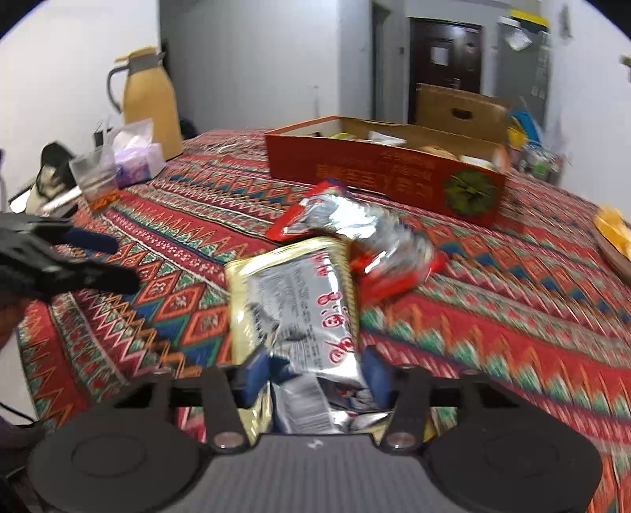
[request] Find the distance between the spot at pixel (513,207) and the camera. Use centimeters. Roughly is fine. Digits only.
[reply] 35
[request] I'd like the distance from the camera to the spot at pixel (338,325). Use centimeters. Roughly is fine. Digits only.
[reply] 14
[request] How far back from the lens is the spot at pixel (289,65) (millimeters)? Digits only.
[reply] 2409
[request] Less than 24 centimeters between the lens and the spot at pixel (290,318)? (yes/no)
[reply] Yes
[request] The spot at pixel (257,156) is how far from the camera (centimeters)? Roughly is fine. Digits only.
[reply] 53
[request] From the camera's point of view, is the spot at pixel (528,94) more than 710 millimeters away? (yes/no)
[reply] Yes
